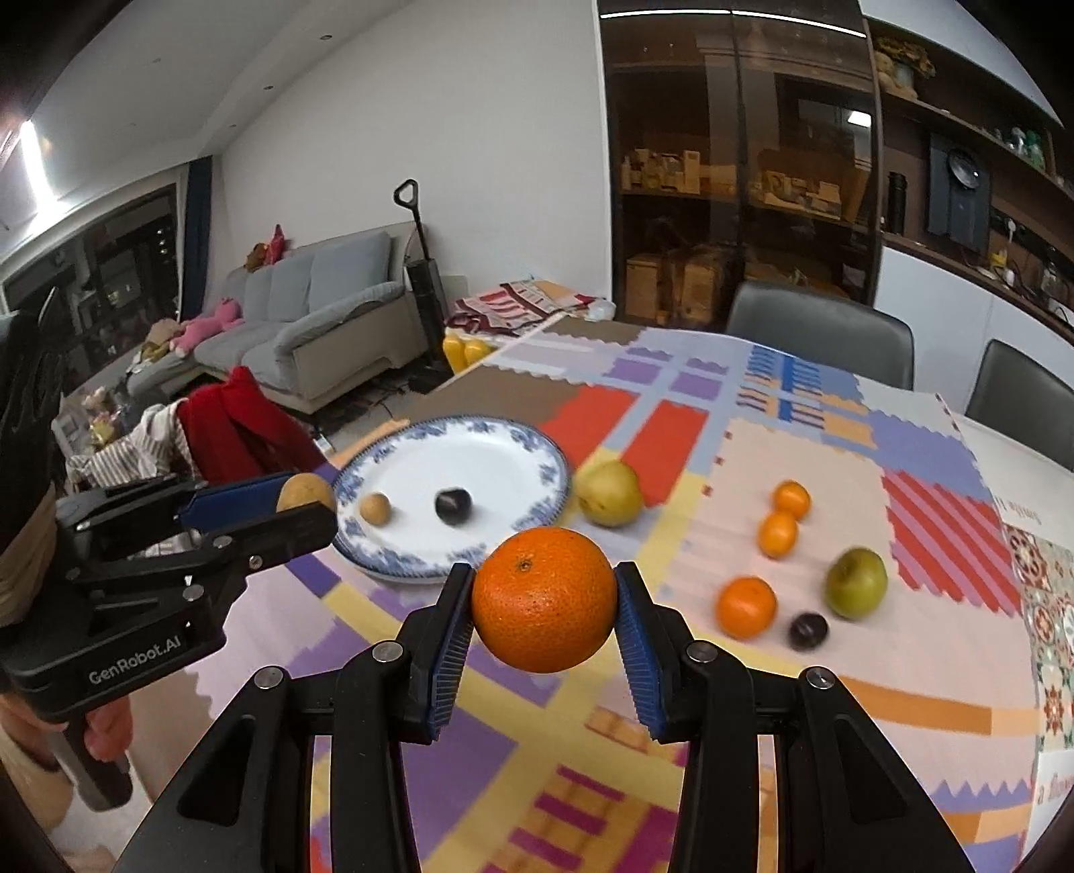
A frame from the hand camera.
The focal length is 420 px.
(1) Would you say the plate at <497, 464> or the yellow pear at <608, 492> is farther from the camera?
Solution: Looks like the plate.
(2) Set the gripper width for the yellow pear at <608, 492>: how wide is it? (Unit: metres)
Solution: Just about 0.048 m.
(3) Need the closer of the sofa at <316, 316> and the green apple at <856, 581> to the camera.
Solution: The closer one is the green apple.
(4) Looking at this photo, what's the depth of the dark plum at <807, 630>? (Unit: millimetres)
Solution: Close to 199 mm.
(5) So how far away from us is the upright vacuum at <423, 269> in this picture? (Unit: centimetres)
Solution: About 173.2 cm.
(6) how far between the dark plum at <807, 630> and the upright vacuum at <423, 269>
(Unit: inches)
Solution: About 77.5 in.
